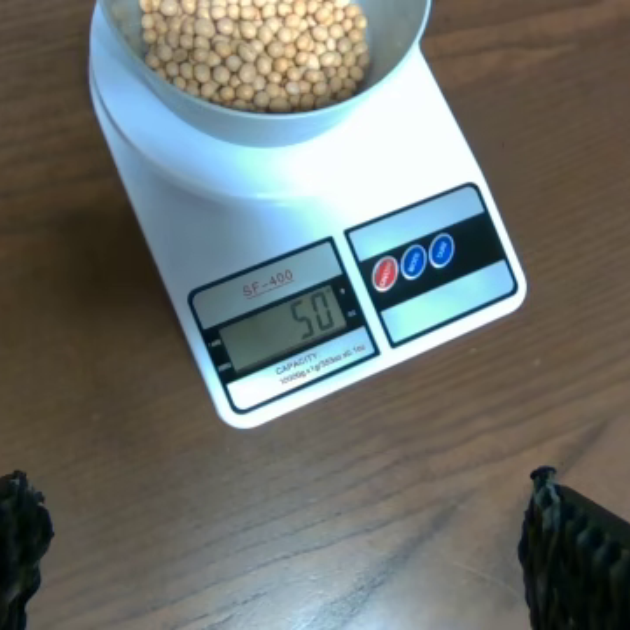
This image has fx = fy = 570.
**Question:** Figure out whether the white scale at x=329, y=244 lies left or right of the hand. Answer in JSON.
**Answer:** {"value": "right"}

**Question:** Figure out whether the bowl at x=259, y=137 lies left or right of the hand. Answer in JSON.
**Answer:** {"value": "left"}

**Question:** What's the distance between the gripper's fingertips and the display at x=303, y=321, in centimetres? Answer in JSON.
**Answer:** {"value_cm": 15.0}

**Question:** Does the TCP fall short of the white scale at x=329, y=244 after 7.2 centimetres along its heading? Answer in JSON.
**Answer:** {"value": true}

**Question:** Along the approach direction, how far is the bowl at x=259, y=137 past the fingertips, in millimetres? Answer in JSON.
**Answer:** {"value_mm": 144}

